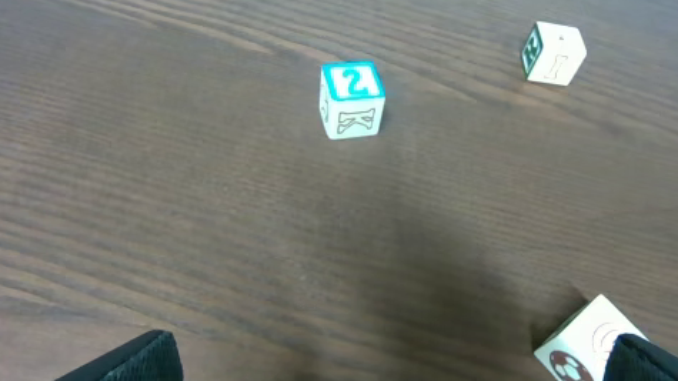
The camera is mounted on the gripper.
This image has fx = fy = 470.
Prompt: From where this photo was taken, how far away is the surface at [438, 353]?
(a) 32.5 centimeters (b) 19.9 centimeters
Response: (b) 19.9 centimeters

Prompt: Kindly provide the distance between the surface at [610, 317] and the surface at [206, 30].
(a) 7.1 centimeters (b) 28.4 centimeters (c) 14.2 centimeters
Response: (b) 28.4 centimeters

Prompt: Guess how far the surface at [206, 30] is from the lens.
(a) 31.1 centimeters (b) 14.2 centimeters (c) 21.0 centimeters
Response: (a) 31.1 centimeters

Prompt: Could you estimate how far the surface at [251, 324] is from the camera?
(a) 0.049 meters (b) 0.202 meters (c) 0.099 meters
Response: (b) 0.202 meters

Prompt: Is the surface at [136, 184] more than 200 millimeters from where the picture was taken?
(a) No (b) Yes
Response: (b) Yes

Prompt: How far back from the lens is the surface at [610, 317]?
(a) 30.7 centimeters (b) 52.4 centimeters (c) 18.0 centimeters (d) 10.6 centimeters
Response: (c) 18.0 centimeters

